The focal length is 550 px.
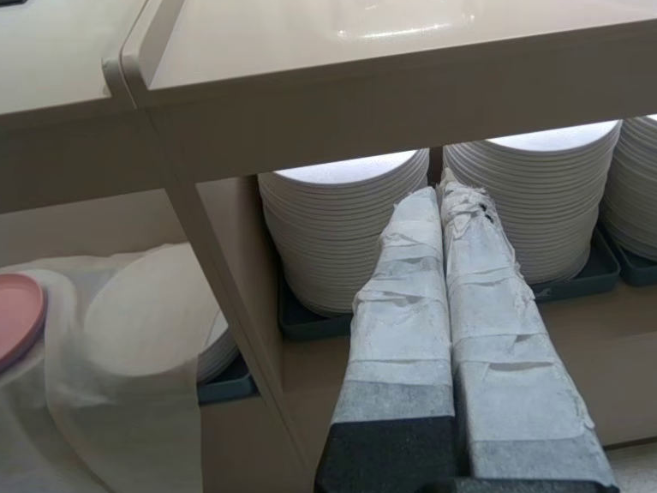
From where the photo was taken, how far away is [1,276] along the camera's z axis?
0.92m

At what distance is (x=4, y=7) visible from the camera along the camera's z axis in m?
0.66

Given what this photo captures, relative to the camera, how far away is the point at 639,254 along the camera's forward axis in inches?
32.07

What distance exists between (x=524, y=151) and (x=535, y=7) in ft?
0.72

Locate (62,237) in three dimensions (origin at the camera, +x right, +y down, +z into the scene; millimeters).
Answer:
(-455, -17, 1005)

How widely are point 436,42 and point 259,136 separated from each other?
0.565 feet

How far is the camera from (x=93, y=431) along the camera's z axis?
0.81 meters

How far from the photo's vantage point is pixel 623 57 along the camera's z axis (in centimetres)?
43.7

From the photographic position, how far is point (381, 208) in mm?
703

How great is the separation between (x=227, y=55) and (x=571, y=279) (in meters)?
0.63

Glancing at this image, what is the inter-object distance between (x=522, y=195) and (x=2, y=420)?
76.8cm

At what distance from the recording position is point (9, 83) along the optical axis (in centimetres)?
50.1

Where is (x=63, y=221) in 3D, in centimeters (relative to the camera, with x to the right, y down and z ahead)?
(-44.4, -4.3, 98.1)

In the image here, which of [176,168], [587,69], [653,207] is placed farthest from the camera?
[653,207]

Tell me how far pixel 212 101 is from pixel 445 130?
204mm

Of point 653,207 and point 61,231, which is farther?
point 61,231

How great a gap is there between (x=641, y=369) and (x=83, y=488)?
86.9 centimetres

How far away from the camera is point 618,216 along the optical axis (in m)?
0.80

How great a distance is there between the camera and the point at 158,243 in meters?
1.01

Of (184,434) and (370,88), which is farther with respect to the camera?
(184,434)

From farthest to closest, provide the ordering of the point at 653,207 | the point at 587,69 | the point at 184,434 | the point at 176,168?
the point at 184,434
the point at 653,207
the point at 176,168
the point at 587,69

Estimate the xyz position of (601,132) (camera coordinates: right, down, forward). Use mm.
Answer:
(345, -144, 649)
